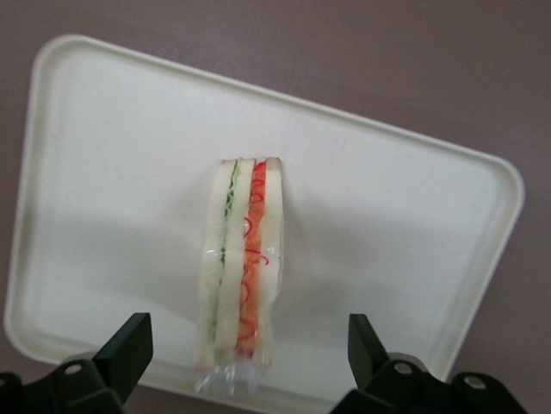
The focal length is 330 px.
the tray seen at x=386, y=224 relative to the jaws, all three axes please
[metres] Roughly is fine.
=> right 0.10 m, up 0.02 m, forward 0.12 m
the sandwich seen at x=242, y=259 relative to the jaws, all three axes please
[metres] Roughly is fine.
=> left 0.01 m, up 0.01 m, forward 0.05 m
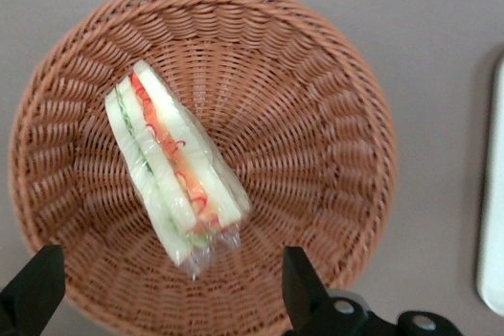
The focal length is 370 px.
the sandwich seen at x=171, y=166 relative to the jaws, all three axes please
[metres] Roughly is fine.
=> left 0.01 m, up 0.02 m, forward 0.07 m
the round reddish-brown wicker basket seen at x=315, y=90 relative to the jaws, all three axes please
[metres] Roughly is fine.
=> right 0.11 m, up 0.06 m, forward 0.15 m
